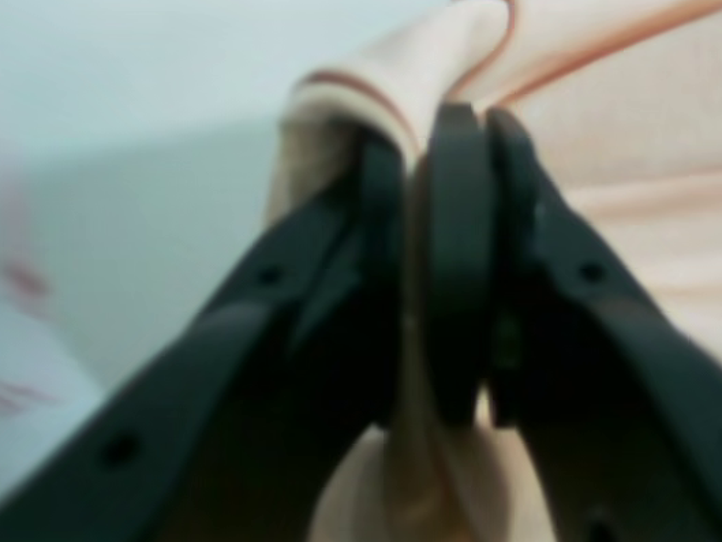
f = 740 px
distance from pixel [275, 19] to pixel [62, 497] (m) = 0.25
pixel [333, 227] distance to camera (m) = 0.09
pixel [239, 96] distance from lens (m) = 0.28
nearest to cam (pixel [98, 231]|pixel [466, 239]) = pixel [466, 239]
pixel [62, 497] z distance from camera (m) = 0.06
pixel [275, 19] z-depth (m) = 0.28
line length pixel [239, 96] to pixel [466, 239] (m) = 0.21
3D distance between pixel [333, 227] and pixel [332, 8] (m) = 0.20
